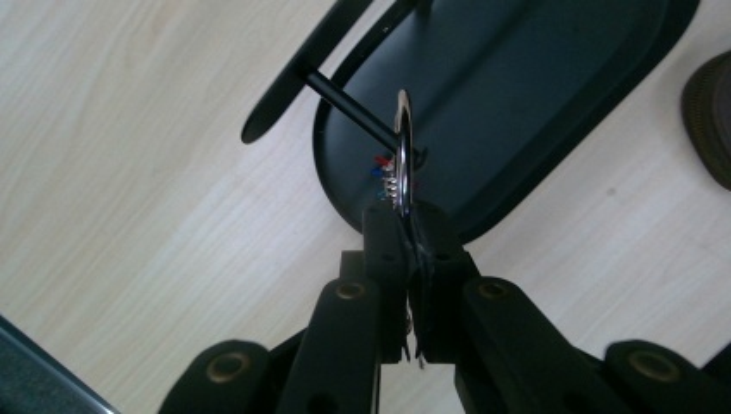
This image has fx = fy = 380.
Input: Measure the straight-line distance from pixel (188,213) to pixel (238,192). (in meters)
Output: The straight-line distance between pixel (188,213) and pixel (238,192) is 0.044 m.
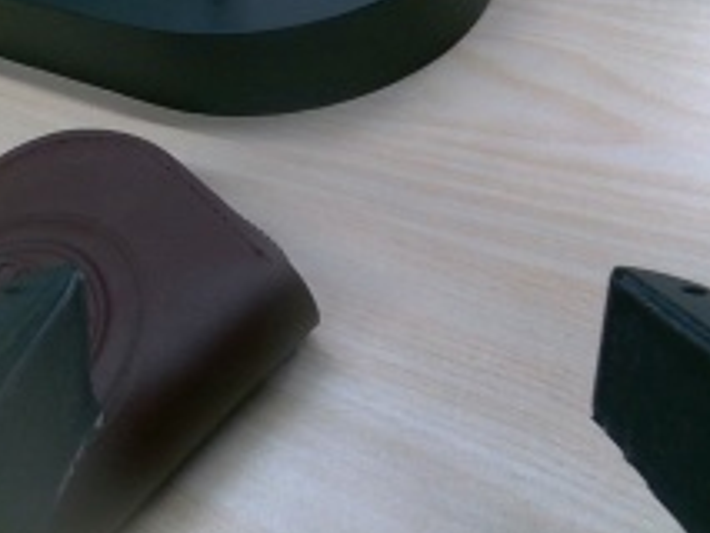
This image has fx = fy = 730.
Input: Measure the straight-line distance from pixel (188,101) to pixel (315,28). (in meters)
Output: The straight-line distance between pixel (188,101) and pixel (315,28) is 0.046 m.
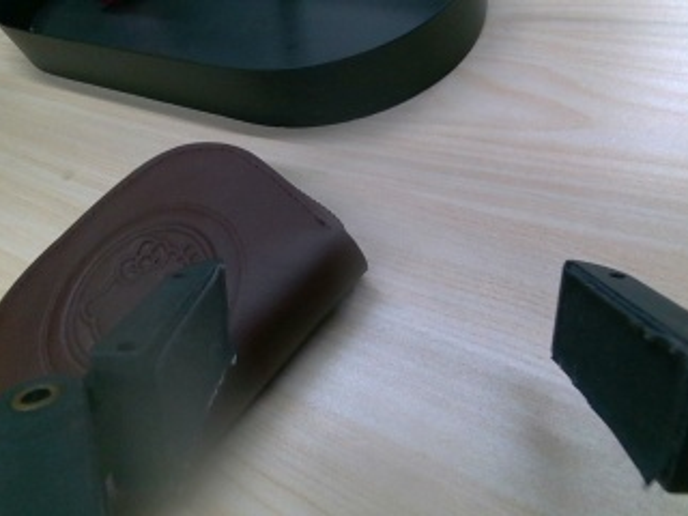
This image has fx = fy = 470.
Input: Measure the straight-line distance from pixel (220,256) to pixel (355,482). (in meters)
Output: The straight-line distance between pixel (220,256) and pixel (355,482) is 0.073 m.
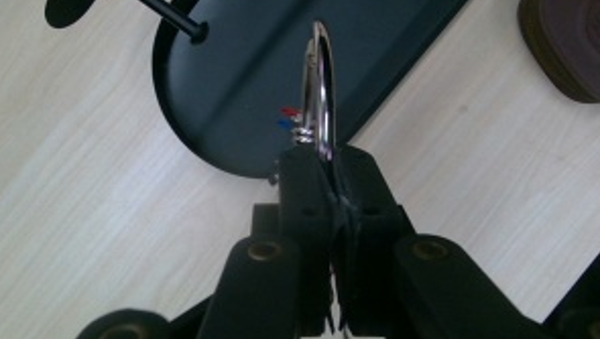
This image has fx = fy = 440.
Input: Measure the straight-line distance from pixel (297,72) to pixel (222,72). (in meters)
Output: The straight-line distance between pixel (297,72) and pixel (222,72) is 0.055 m.
